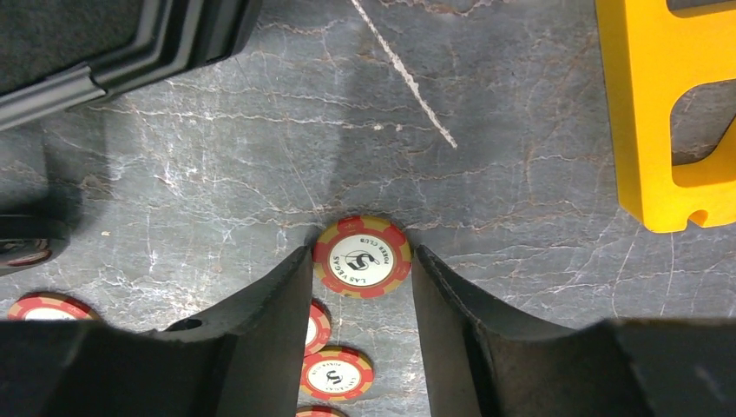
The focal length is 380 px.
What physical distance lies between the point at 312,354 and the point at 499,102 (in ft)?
0.451

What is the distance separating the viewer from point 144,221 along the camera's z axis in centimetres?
14.4

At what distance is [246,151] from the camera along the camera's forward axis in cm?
13.0

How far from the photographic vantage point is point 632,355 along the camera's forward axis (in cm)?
3.2

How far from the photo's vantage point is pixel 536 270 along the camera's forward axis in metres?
0.158

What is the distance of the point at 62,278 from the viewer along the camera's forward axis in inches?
6.22

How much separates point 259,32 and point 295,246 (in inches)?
3.08

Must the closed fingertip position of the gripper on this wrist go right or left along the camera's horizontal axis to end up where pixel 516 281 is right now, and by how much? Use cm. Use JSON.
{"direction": "right", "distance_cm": 6.7}

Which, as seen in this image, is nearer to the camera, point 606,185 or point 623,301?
point 606,185

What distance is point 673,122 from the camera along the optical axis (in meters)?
0.126

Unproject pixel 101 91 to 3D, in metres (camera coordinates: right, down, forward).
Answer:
(-0.044, -0.020, 0.063)

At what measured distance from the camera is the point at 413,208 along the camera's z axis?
0.466 ft

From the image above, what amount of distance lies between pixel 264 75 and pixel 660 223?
14.2 centimetres

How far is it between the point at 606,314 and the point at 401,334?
0.095m

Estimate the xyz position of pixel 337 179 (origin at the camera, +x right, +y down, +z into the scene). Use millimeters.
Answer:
(-10, -11, 136)

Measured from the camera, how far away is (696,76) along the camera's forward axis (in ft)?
0.339

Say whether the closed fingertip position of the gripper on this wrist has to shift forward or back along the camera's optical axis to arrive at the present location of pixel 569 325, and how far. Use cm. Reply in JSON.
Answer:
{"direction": "forward", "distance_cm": 2.6}

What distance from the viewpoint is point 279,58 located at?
0.376 feet

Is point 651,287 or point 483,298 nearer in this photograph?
point 483,298

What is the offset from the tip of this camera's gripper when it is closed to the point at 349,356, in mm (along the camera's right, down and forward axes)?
(-6, 54, 30)

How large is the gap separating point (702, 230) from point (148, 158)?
214mm

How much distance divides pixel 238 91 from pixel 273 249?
63 millimetres

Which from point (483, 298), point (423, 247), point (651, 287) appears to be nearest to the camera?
point (483, 298)

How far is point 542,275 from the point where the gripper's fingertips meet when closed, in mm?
78

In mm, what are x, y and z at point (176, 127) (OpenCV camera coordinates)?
(-64, -28, 125)

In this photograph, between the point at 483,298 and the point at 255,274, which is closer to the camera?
the point at 483,298

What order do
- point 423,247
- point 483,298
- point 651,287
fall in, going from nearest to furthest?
1. point 483,298
2. point 423,247
3. point 651,287
